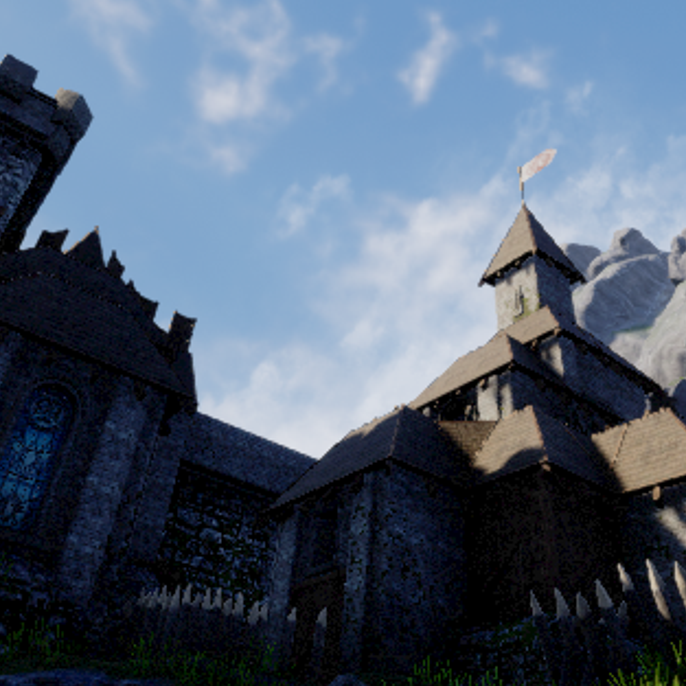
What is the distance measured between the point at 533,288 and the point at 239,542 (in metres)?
19.5

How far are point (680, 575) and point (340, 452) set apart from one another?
1336 cm

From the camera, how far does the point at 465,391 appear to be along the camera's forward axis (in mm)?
28921

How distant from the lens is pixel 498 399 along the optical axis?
2717 centimetres

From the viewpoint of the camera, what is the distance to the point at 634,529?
2087cm

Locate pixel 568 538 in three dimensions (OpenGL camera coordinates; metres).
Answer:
(6.02, -5.05, -19.76)

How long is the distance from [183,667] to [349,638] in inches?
265

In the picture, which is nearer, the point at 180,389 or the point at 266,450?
the point at 180,389

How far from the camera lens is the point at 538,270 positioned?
3783 centimetres

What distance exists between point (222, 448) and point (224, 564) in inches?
206

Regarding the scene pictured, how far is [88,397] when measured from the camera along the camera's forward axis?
19397 mm

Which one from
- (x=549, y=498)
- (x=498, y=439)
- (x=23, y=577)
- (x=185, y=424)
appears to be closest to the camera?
(x=23, y=577)

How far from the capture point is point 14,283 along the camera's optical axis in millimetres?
20068

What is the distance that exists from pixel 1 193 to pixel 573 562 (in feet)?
76.3

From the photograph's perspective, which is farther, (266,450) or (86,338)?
(266,450)

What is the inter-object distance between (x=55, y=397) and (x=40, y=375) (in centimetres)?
81

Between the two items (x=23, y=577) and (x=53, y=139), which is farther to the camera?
(x=53, y=139)

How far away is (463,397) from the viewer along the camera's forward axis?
2910cm

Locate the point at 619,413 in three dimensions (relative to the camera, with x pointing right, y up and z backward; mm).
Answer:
(11803, -2779, -30919)

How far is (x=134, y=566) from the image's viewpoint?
24.4 metres

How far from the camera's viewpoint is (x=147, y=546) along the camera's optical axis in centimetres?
2494

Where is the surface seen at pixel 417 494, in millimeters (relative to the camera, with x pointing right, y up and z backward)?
(2147, -4236, -21258)

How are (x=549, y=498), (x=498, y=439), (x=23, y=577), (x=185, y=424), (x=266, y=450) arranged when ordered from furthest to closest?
(x=266, y=450), (x=185, y=424), (x=498, y=439), (x=549, y=498), (x=23, y=577)
